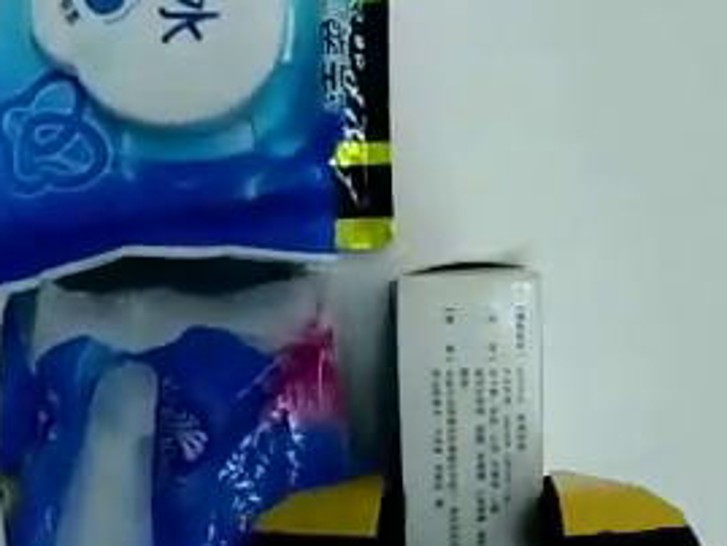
Query: Estimate depth: the point at 198,285. [mm] Roughly is fine. Answer in JSON.
Result: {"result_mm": 124}
Query: the depth at the point at 182,444? [mm] Roughly is fine. Answer in JSON.
Result: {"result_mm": 111}
Query: Give the 3D distance separating the point at 509,336 and the point at 574,141. [mm] Roughly is fine. Answer in JSON.
Result: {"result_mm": 92}
Query: How far does the camera sit from the point at 347,536? [mm] Roughly is fine. Answer in JSON.
Result: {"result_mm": 87}
